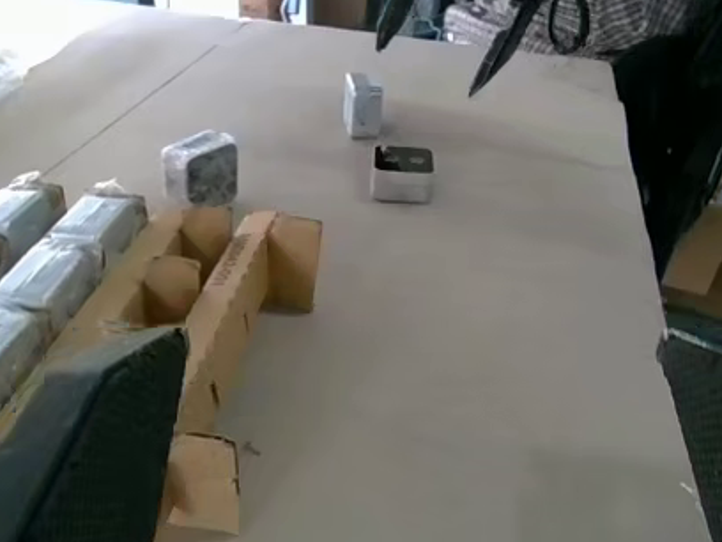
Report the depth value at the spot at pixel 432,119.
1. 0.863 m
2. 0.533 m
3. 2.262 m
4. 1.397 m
2.
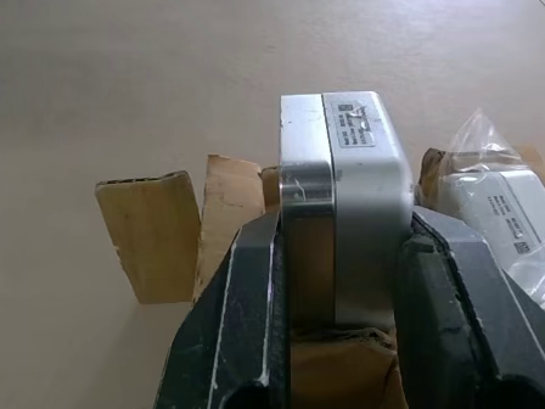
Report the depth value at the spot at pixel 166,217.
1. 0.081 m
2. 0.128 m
2.
